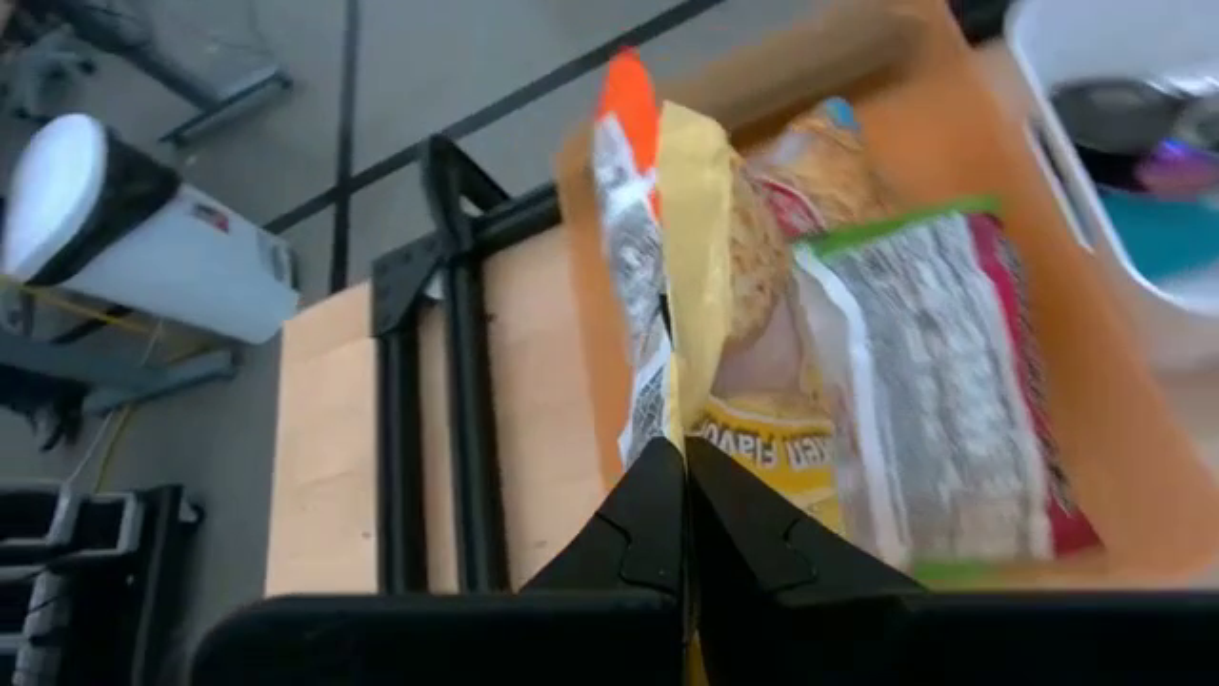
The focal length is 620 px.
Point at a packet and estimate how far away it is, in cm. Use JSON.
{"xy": [924, 267], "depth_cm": 21.9}
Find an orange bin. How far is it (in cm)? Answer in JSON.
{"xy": [945, 140], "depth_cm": 29.2}
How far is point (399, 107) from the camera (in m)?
2.012
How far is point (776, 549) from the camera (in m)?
0.066
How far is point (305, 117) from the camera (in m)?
2.272
